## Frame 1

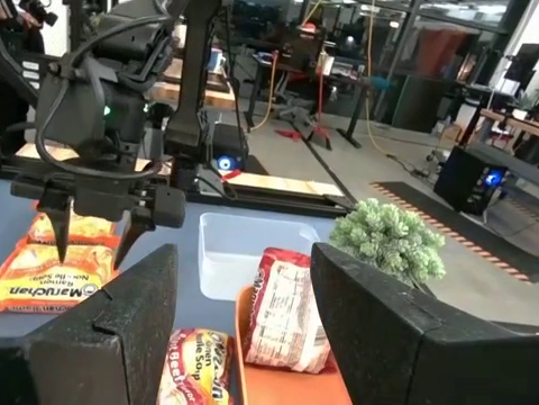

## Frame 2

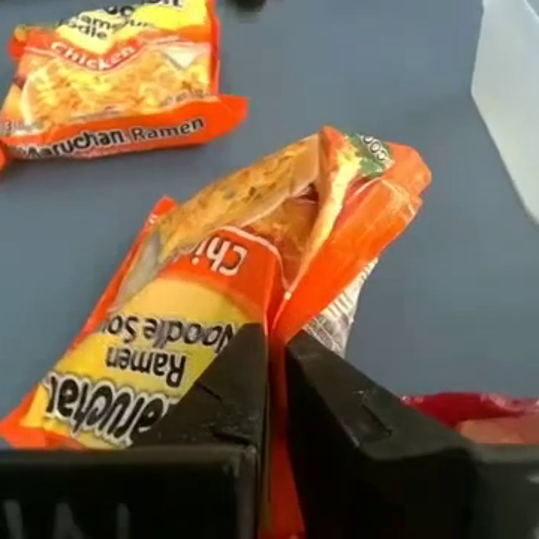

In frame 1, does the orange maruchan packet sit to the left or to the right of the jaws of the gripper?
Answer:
left
